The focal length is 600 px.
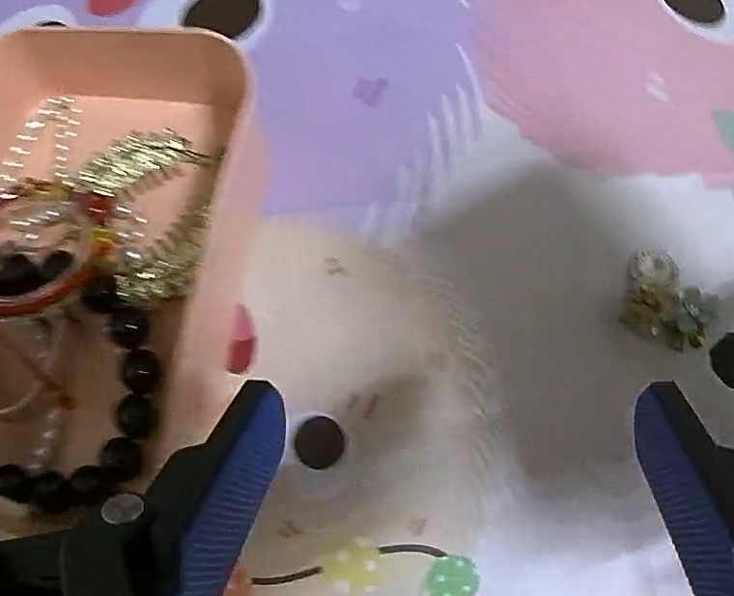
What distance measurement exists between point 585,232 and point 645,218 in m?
0.03

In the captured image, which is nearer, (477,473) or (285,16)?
(477,473)

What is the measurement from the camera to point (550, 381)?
199mm

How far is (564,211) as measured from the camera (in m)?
0.22

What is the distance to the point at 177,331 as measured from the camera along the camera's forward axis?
203 mm

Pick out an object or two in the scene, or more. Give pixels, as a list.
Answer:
- dark bead bracelet (136, 375)

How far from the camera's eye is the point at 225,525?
90 mm

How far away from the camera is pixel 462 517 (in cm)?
18.6

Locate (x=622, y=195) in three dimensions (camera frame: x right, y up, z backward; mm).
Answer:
(102, 40, -220)

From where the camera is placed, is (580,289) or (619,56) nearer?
(580,289)

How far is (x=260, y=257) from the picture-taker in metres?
0.21

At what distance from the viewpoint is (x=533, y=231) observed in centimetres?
21.6

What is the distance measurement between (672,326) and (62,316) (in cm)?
21.9

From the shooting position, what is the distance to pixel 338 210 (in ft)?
0.72

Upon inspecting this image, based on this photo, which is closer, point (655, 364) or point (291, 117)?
point (655, 364)

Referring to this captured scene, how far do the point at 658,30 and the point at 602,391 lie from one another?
184mm

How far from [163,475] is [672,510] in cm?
8.5

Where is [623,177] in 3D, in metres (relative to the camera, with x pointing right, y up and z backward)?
(0.104, 0.048, -0.222)
